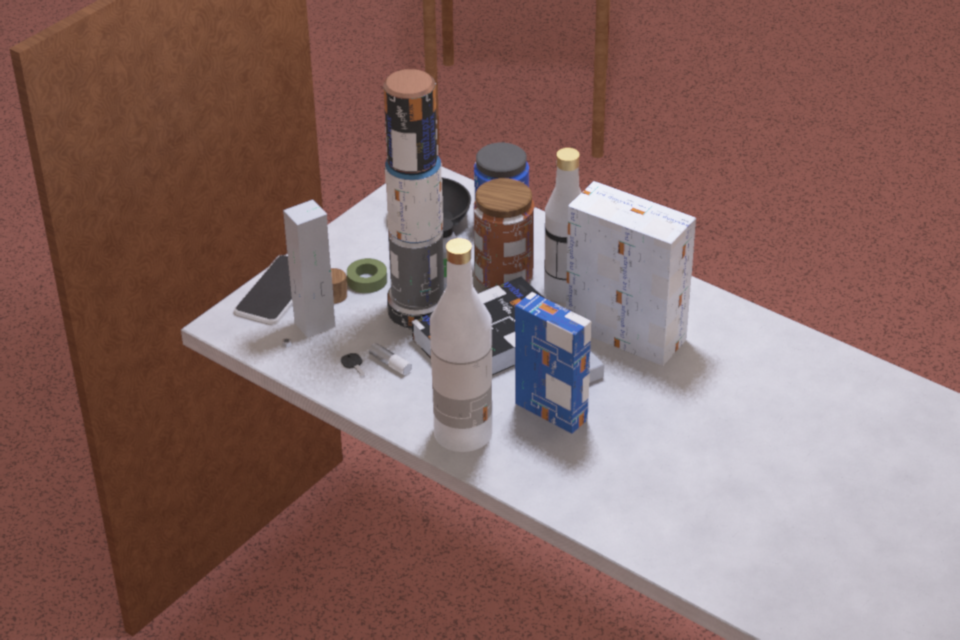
The z-distance from the camera to the can at column 414, row 203 is 244 centimeters.
The camera is separated from the battery at column 390, row 359 by 250 centimeters.
The z-distance from the camera to pixel column 468, row 639 is 317 centimeters.
In this image, the depth of the box at column 310, row 268 is roughly 249 centimeters.
When pixel column 473, row 144 and pixel column 269, row 303 are compared by camera distance, the farther is pixel column 473, row 144.
